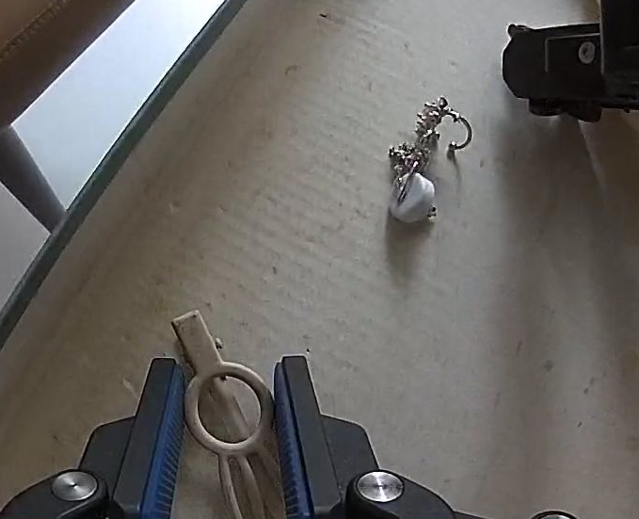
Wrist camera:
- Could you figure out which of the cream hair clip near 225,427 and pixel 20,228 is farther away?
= pixel 20,228
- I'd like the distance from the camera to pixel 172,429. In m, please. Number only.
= 0.100
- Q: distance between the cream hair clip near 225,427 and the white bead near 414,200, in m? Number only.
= 0.070
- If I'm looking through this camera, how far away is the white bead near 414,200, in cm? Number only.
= 14.1
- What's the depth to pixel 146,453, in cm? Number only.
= 8.8
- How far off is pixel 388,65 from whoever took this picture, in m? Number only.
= 0.161
